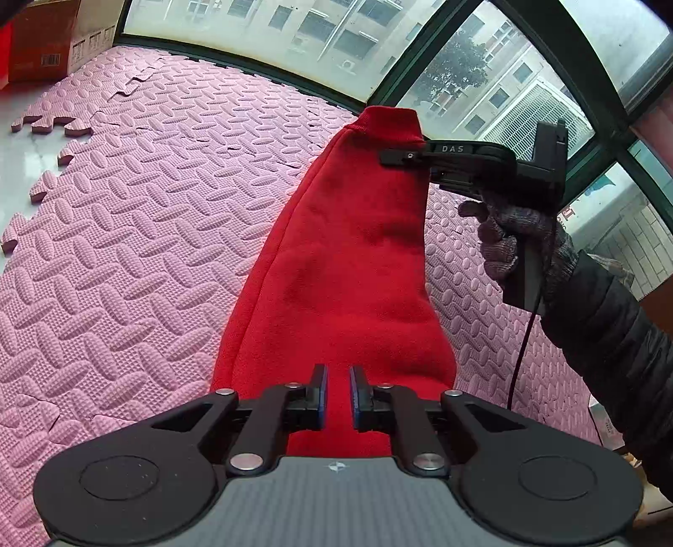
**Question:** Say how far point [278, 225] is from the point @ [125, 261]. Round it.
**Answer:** 12 cm

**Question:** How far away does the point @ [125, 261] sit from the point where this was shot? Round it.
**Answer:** 18 cm

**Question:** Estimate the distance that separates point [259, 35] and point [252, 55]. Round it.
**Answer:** 4 cm

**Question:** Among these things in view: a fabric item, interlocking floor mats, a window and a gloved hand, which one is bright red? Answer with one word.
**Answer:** Fabric

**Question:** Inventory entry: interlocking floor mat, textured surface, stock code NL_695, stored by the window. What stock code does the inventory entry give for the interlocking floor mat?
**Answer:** NL_695

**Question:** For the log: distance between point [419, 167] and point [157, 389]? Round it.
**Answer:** 30 cm

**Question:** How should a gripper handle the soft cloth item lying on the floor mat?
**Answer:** Pinch it gently by an edge or fold and move it slowly so it doesn't bunch up or snag.

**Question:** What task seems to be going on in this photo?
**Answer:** Handling or folding a piece of cloth with two grippers

